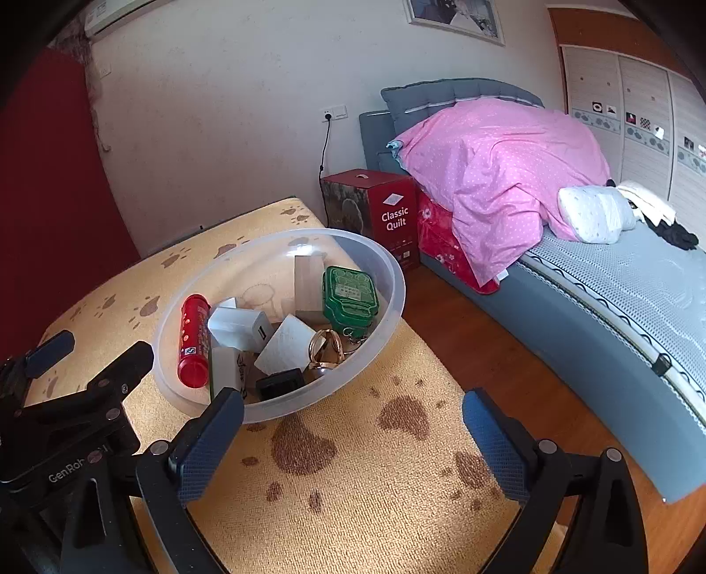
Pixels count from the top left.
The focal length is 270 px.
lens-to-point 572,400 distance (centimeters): 73.1
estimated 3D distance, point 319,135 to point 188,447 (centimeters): 172.0
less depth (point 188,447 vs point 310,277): point 188,447
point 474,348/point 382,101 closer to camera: point 474,348
